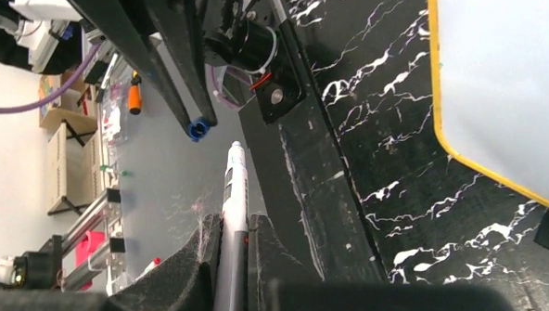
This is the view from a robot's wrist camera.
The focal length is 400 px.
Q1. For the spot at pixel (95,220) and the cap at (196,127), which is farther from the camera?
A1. The spot at pixel (95,220)

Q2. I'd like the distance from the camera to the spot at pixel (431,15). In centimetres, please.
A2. 25.7 centimetres

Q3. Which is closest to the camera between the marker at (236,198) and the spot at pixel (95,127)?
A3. The marker at (236,198)

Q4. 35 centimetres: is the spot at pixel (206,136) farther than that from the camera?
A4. Yes

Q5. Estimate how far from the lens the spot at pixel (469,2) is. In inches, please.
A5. 8.9 inches

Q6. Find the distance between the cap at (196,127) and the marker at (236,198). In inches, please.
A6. 4.4 inches

